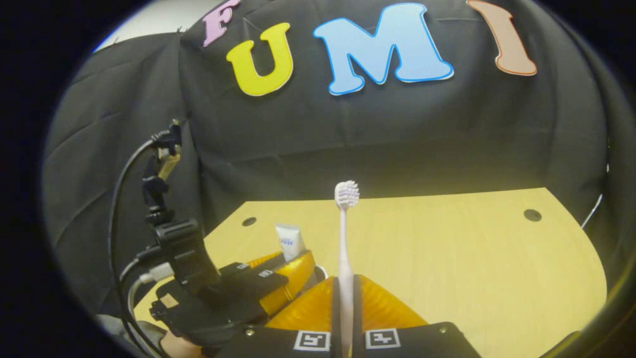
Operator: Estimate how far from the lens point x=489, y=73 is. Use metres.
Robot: Estimated at 0.305 m.
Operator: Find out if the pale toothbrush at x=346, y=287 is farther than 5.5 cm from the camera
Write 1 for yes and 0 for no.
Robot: 1
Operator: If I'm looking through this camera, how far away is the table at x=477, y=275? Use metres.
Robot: 0.224 m from the camera.
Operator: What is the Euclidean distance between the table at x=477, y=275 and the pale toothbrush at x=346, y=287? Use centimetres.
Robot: The distance is about 28.4 cm.
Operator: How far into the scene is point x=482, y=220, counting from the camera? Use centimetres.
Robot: I'd say 35.1 cm.
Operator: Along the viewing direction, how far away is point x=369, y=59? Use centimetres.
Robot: Close to 47.7 cm.
